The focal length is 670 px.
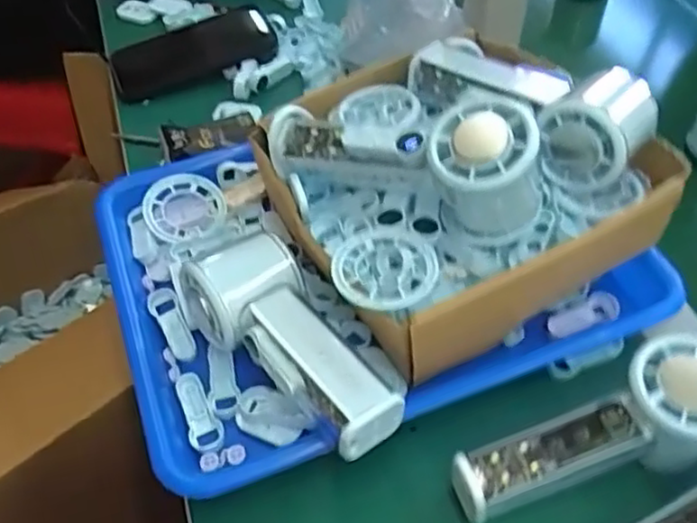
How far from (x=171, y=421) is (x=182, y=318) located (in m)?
0.071

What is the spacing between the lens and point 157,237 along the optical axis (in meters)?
0.475

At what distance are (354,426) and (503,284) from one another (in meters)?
0.107

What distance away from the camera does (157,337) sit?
42.5cm

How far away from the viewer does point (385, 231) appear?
1.287 ft

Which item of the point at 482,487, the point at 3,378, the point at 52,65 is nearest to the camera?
the point at 482,487

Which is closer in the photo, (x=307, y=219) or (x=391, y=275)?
(x=391, y=275)

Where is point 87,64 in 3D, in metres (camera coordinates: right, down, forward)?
(-0.303, -0.229, 0.782)

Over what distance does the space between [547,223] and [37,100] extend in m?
0.801

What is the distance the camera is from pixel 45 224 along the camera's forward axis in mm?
858

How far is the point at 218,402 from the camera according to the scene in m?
0.403

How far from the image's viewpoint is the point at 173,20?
66.6cm

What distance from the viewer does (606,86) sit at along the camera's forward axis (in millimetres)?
408

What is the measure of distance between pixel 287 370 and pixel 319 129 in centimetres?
14.6

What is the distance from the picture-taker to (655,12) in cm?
85.7

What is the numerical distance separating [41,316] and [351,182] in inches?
25.75

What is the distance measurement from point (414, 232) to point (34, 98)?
759mm

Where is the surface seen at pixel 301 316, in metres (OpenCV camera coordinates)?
(-0.027, 0.031, 0.388)

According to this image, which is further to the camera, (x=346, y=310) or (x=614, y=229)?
(x=346, y=310)

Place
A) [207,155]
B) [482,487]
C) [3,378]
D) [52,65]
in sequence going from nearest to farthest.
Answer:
1. [482,487]
2. [207,155]
3. [3,378]
4. [52,65]

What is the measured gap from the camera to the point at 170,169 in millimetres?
500

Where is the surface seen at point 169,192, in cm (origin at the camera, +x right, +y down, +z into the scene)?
(-13.1, -5.0, 49.1)

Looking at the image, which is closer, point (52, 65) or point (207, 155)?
point (207, 155)
